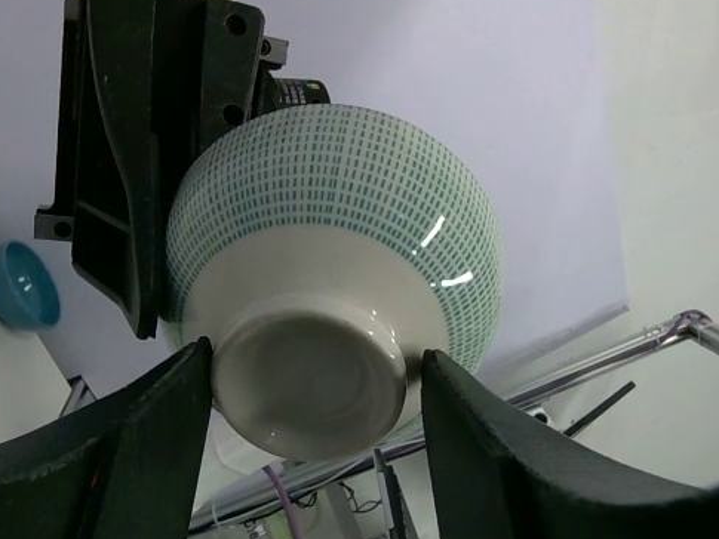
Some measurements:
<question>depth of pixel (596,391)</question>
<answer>107.7 cm</answer>
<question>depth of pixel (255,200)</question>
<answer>14.5 cm</answer>
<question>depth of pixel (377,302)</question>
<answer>14.0 cm</answer>
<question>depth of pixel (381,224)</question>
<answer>14.2 cm</answer>
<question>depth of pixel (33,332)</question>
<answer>73.1 cm</answer>
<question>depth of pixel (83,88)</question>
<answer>19.5 cm</answer>
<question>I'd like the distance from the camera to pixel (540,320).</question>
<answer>95.6 cm</answer>
